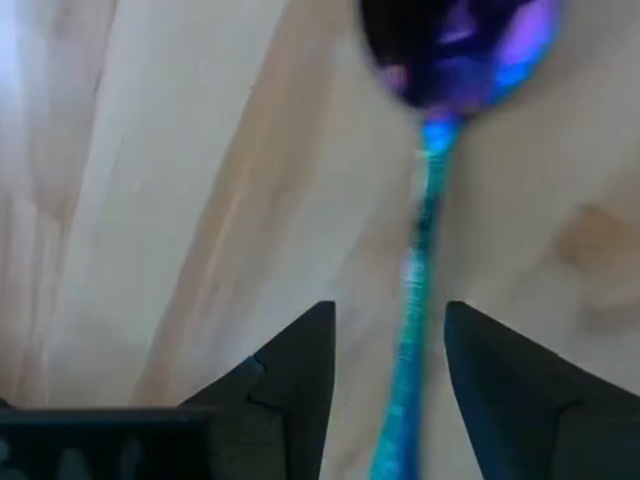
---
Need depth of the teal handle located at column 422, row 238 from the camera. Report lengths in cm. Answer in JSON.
{"result_cm": 12.1}
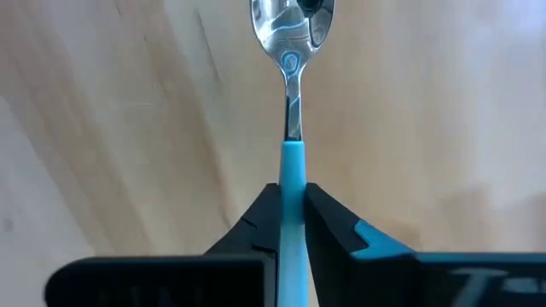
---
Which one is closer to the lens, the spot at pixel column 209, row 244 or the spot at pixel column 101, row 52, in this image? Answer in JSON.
{"result": "spot at pixel column 101, row 52"}
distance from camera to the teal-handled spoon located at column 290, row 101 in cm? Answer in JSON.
{"result_cm": 10.0}
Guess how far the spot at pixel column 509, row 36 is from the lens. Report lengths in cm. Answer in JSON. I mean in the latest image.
{"result_cm": 13.6}
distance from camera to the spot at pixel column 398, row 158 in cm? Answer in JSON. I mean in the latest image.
{"result_cm": 14.1}
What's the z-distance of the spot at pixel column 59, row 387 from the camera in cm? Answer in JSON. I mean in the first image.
{"result_cm": 20.9}
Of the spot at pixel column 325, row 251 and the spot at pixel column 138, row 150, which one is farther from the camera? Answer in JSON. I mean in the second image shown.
{"result": "spot at pixel column 138, row 150"}
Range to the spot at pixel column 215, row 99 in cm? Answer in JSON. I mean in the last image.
{"result_cm": 12.3}
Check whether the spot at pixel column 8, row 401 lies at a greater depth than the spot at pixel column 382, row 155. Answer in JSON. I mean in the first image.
{"result": true}
